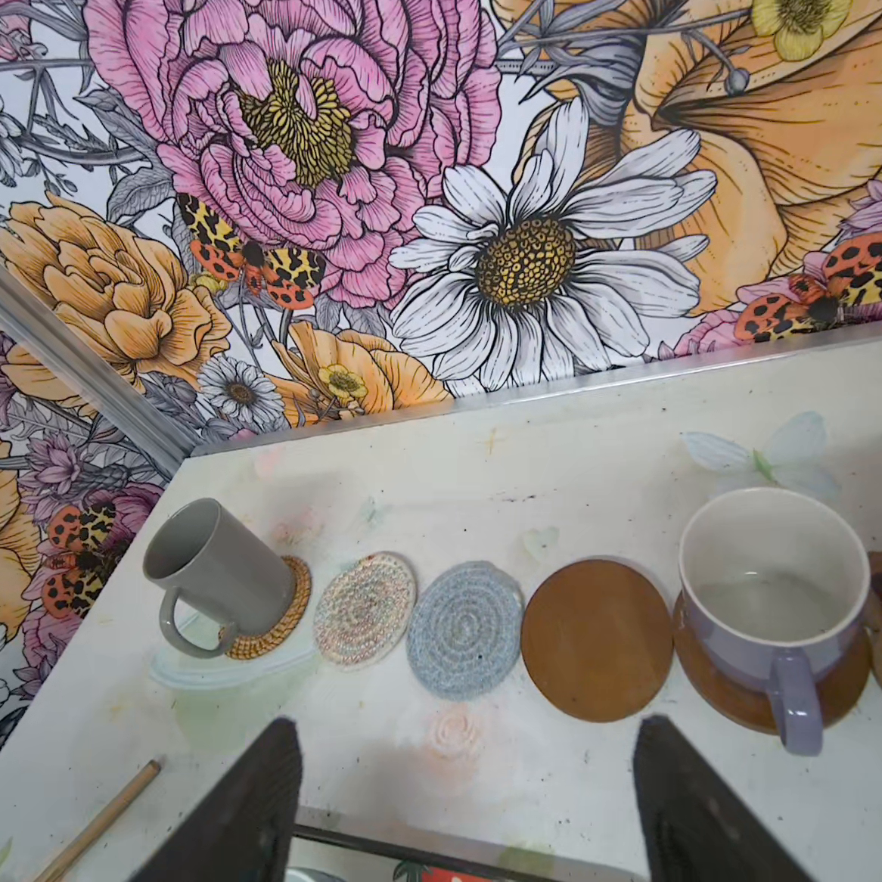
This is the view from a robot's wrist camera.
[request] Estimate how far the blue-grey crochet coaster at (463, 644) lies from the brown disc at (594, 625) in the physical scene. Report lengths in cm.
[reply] 10.7 cm.
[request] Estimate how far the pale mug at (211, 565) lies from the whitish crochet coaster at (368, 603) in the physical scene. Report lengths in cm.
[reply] 13.8 cm.
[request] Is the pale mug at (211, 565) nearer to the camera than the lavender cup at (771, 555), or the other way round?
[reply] The lavender cup.
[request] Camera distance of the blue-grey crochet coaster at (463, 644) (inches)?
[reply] 16.1 in.
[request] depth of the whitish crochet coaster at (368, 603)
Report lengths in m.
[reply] 0.473 m.
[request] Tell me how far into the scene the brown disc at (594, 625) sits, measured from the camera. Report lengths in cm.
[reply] 37.3 cm.
